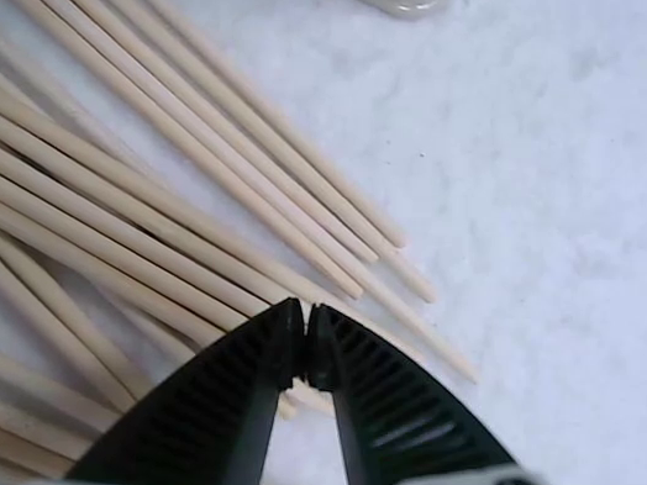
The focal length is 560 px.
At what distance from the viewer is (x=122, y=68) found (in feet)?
0.561

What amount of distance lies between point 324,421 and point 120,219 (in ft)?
0.268

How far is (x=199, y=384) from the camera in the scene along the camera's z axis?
103 mm

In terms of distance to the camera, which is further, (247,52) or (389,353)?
(247,52)

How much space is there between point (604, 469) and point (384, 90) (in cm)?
14.7

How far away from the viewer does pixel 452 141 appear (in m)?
0.198

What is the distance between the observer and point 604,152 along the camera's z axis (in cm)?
21.5

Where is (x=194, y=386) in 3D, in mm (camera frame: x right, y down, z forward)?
(-24, 27, 103)

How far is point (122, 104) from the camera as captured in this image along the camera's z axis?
172mm

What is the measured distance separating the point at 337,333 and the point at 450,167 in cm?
9.7

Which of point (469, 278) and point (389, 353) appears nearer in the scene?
point (389, 353)

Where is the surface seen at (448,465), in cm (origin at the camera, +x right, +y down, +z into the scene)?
(1.9, 3.4, 8.3)

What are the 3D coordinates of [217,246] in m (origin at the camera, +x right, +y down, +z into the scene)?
(-0.030, 0.001, 0.161)

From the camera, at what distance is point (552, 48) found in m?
0.224

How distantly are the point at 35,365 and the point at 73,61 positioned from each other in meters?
0.090

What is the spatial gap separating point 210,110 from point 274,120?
0.020 m

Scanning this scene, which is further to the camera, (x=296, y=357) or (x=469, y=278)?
(x=469, y=278)

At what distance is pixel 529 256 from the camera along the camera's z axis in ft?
0.632

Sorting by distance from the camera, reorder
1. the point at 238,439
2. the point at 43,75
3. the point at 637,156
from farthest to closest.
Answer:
the point at 637,156 → the point at 43,75 → the point at 238,439

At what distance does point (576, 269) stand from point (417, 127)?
0.249 feet

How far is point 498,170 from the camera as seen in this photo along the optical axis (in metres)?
0.199

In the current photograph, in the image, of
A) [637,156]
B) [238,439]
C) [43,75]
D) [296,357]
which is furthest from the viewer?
[637,156]

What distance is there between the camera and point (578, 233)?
20.0 centimetres
